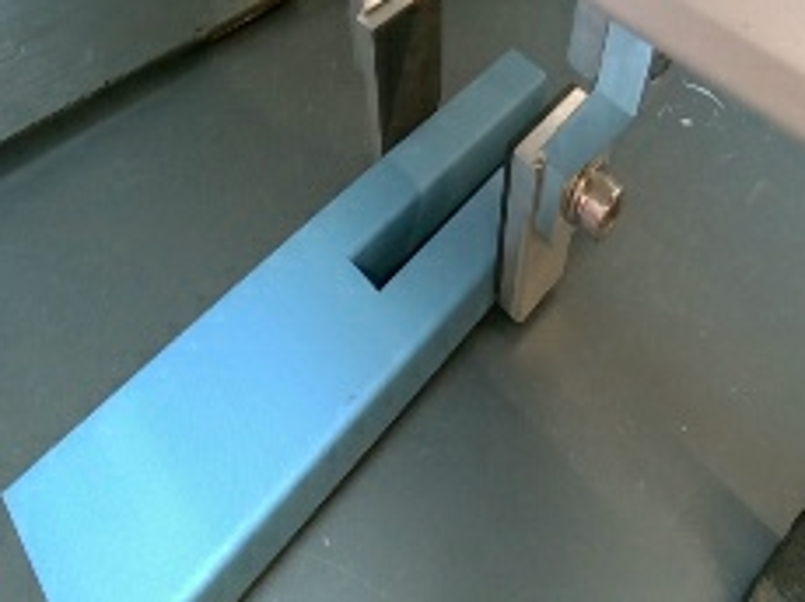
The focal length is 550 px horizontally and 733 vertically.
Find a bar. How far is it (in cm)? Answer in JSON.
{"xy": [288, 414], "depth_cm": 11.6}
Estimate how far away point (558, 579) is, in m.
0.111
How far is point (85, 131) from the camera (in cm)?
18.0
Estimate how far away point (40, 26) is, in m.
0.169
